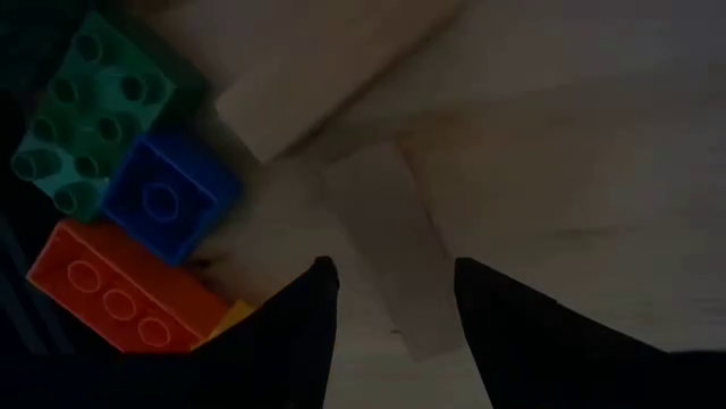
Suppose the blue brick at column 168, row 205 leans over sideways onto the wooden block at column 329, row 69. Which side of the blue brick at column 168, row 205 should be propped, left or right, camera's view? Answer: right
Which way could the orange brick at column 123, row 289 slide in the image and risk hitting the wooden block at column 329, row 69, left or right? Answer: right
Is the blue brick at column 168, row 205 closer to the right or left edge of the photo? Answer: left
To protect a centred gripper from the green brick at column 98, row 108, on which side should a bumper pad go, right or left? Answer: left
